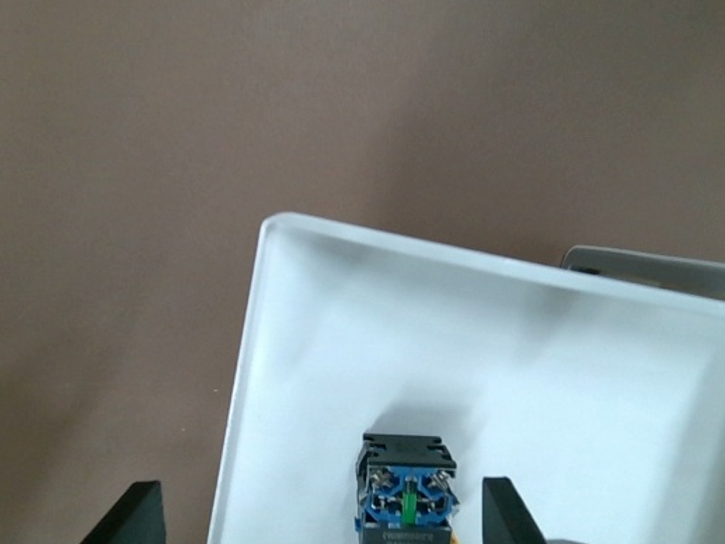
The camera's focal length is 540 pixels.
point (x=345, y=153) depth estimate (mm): 347
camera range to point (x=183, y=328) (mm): 353
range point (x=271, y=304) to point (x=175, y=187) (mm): 158
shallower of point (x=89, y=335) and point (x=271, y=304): point (x=271, y=304)
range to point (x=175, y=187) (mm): 340
